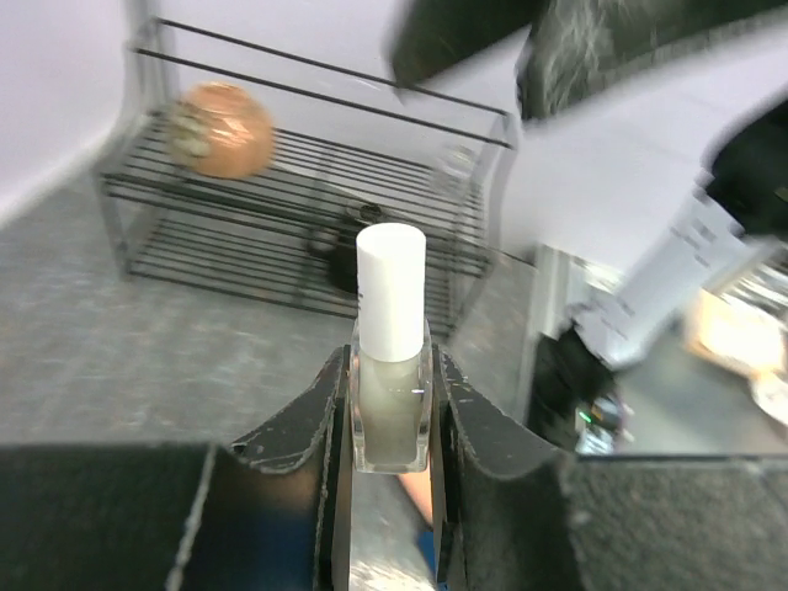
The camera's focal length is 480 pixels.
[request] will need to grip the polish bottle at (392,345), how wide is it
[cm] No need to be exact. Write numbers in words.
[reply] Two centimetres.
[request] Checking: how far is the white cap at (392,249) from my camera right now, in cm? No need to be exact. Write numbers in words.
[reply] Ten centimetres.
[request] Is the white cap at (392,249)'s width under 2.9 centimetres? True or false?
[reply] True.
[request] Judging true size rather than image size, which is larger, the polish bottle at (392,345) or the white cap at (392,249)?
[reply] The polish bottle.
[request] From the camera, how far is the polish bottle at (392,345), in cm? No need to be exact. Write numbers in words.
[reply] Eleven centimetres.
